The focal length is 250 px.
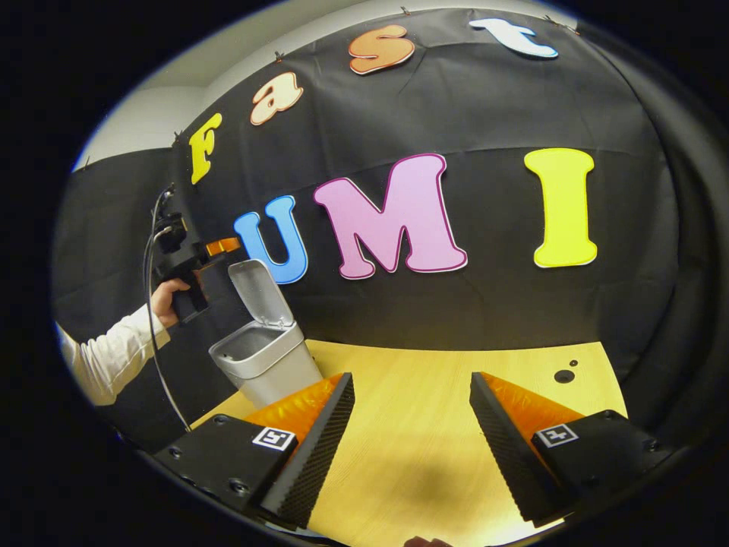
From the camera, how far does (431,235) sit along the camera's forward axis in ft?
1.666

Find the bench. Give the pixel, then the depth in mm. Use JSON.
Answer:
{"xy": [429, 426], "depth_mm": 403}

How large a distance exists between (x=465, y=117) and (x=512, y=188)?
0.197 metres

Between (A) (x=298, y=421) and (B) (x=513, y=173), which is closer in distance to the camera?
(A) (x=298, y=421)

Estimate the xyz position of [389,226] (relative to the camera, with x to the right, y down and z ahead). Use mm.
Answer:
(54, -121, 543)

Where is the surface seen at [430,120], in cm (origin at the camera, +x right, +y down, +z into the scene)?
(12.5, -37.0, 40.9)

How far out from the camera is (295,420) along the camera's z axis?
0.088 m

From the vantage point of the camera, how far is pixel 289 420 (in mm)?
88

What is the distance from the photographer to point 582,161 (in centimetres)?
29.3

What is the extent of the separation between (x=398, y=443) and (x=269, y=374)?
0.325m

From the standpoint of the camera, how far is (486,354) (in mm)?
569

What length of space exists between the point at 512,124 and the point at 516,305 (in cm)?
46.5

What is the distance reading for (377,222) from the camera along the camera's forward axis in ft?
1.809

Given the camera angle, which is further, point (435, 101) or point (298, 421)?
point (435, 101)

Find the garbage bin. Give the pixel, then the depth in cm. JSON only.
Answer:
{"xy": [266, 365], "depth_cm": 47.7}

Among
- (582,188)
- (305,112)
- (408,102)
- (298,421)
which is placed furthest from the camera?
(305,112)

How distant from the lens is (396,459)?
33.9cm

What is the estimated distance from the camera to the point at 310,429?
0.081 meters

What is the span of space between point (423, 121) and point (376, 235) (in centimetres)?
31.7
